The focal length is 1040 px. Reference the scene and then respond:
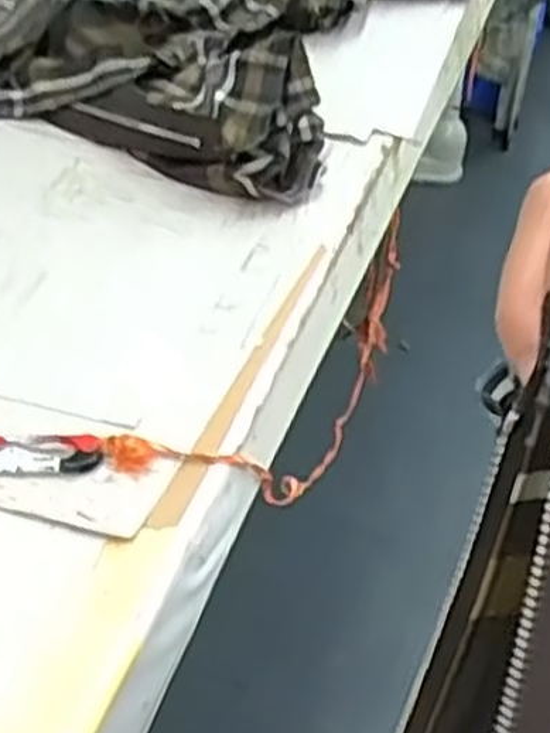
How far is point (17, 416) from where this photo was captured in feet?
1.659

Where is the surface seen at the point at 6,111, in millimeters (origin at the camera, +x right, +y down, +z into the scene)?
(-169, -160, 716)

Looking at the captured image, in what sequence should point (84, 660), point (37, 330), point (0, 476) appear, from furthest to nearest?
point (37, 330), point (0, 476), point (84, 660)

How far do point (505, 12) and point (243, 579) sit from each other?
1.076m

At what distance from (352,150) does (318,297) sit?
0.154m

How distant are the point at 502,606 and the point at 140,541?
275 millimetres

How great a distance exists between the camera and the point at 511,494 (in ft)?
0.605

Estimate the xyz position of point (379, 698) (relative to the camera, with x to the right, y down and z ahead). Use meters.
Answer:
(0.124, 0.396, 1.200)

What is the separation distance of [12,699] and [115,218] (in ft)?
1.065

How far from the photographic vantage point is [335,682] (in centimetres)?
120.0

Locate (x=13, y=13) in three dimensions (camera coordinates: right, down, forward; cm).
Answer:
(-16.8, -22.7, 74.0)

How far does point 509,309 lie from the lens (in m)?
0.207

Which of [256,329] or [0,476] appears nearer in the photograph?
[0,476]

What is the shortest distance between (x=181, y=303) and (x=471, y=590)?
39.2 centimetres

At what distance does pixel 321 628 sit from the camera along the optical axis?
1.211 meters

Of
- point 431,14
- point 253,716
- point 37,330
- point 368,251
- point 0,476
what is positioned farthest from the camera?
point 253,716

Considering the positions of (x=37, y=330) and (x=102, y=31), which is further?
(x=102, y=31)

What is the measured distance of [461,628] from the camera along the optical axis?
19.5 cm

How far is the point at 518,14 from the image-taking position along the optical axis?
177.5 cm

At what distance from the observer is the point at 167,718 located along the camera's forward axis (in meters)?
1.139

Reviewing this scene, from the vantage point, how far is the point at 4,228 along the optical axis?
61.9cm

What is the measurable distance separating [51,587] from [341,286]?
0.263 metres

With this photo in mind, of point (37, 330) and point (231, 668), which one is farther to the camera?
point (231, 668)
